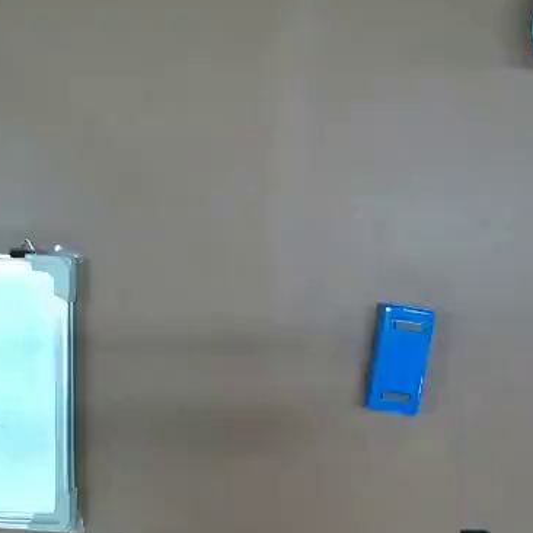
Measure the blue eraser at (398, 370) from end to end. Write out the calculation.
Physical span: about 10.7 cm
Edges: (393, 411), (407, 306)
Span in the image = sqrt((407 - 393)^2 + (411 - 306)^2) = 106 px
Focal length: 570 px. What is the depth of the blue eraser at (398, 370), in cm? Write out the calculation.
Distance = focal length * physical span / span in the image = 570 * 10.7 / 106 = 57.5 cm
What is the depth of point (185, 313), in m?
0.59
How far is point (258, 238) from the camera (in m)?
0.58
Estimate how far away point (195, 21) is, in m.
0.56
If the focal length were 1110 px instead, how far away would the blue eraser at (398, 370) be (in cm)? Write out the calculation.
Distance = focal length * physical span / span in the image = 1110 * 10.7 / 106 = 112.0 cm
